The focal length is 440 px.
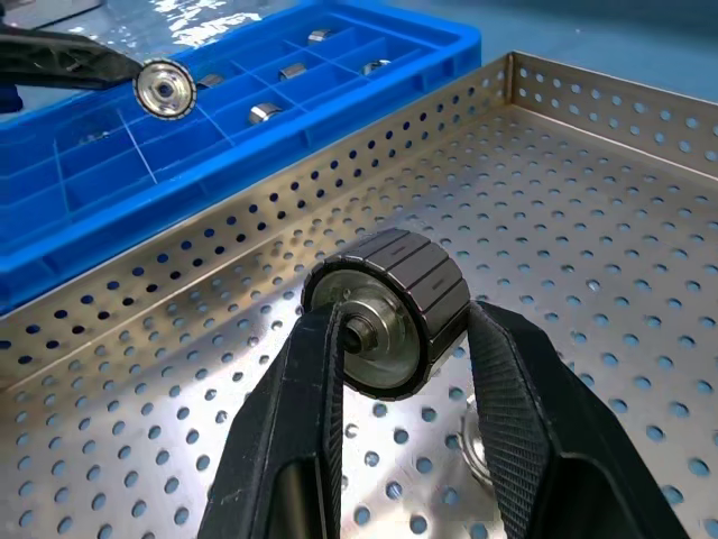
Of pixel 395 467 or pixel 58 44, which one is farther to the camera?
pixel 58 44

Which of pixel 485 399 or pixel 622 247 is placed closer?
pixel 485 399

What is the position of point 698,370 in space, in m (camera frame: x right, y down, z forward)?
(0.143, 0.042, 0.180)

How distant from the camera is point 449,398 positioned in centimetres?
19.3

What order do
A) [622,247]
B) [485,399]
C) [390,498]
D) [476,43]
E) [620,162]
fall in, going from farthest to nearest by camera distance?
[476,43] > [620,162] > [622,247] > [390,498] > [485,399]

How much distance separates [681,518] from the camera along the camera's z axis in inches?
5.82

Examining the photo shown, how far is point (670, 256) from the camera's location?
8.69 inches

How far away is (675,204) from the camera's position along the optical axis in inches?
9.63

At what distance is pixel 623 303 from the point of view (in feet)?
0.685

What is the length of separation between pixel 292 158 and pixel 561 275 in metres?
0.174

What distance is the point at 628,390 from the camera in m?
0.180

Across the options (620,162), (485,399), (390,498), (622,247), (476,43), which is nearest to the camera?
(485,399)

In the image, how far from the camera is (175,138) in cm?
34.7

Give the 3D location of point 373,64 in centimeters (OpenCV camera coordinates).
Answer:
(1.9, -18.6, 40.3)

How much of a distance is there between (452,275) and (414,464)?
105 mm

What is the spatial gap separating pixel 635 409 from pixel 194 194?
0.799 feet

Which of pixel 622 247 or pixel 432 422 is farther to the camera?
pixel 622 247

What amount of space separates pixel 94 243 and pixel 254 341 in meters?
0.106

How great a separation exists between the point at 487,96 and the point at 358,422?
26.1 centimetres

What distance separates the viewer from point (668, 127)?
26.2 cm

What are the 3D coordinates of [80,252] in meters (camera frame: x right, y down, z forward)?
(-0.151, -0.009, 0.243)

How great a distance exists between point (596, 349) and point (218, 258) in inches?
8.44

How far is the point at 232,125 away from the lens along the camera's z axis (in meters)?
0.360
